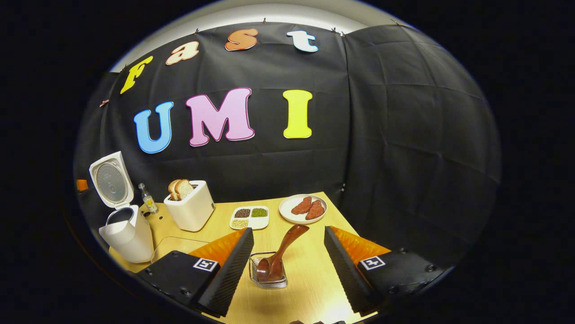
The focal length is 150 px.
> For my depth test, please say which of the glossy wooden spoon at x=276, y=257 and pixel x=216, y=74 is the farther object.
Pixel x=216, y=74
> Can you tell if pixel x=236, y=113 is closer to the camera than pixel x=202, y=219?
No
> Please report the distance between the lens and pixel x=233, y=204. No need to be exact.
63 centimetres
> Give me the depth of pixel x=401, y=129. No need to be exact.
55 centimetres
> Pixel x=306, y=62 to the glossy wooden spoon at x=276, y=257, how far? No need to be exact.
102 centimetres
